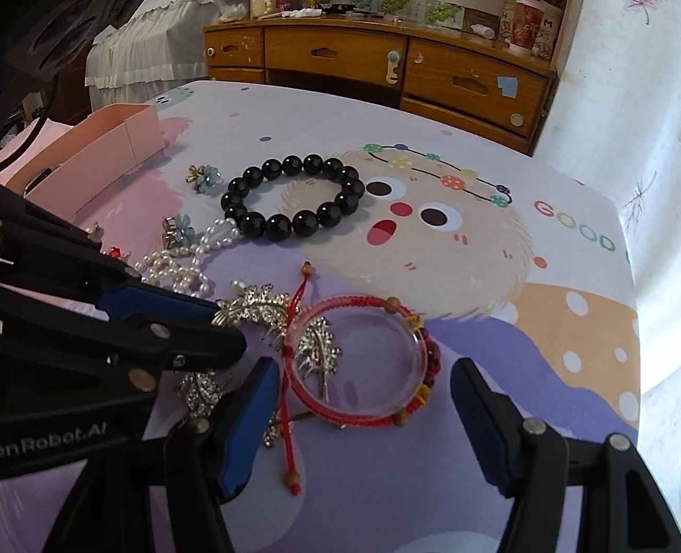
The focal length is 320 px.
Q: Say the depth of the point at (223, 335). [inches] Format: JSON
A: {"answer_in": 4.6}
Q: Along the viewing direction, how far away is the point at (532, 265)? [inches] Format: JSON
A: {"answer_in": 6.8}
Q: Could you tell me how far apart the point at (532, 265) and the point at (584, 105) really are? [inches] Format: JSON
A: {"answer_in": 10.4}
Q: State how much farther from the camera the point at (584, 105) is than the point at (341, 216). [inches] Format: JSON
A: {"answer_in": 2.5}
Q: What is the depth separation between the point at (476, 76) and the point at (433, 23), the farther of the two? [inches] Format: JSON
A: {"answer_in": 13.3}
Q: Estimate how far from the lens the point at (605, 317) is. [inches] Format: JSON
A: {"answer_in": 5.8}
